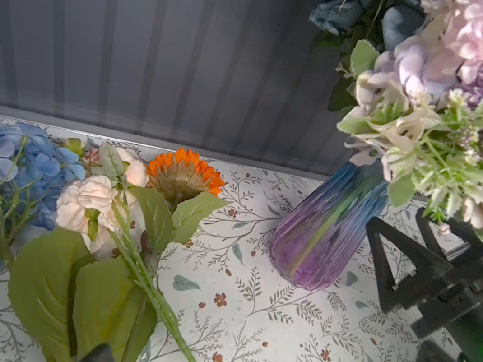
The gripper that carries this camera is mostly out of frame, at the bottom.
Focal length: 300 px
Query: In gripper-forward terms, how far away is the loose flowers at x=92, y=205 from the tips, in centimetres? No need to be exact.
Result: 20 centimetres
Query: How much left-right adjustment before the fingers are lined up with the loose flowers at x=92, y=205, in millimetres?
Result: 167 millimetres left
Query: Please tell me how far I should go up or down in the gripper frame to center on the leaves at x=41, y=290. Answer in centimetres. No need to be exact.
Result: 9 centimetres down
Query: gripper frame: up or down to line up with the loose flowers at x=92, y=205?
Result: down
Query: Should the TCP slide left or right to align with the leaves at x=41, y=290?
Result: left
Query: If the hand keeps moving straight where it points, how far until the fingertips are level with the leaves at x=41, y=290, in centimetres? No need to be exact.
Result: 13 centimetres
